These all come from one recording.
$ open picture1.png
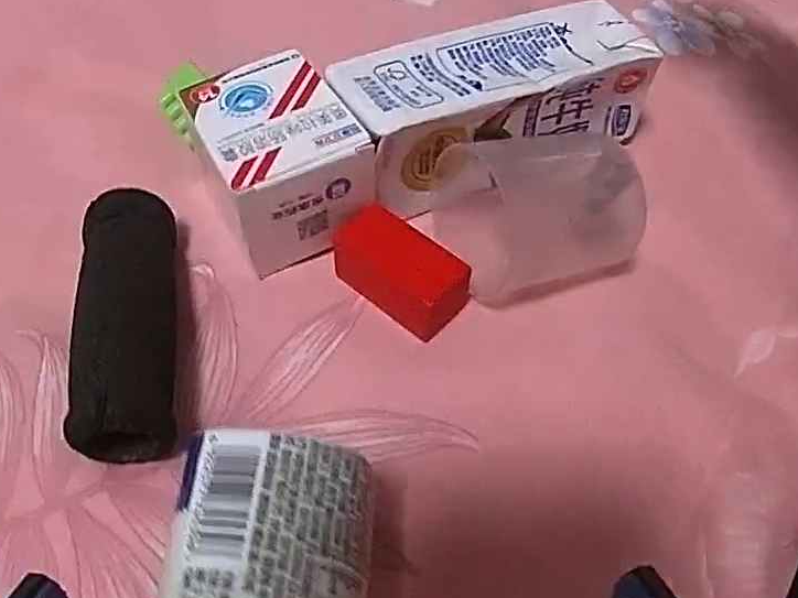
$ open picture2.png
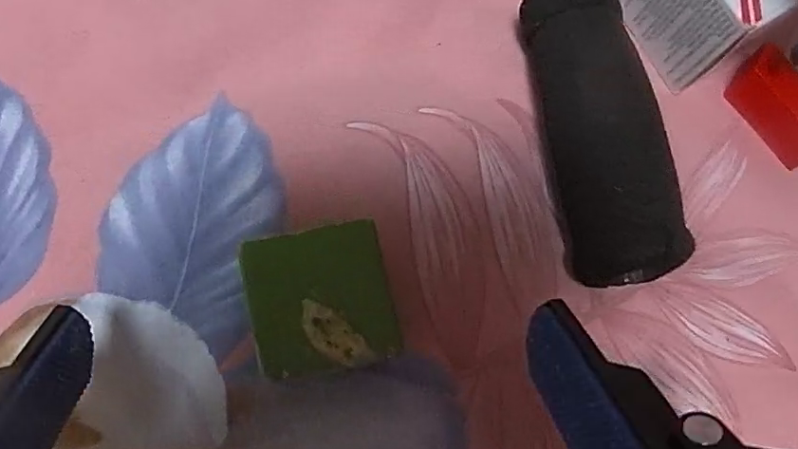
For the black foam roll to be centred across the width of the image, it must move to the left.
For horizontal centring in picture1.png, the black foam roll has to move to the right.
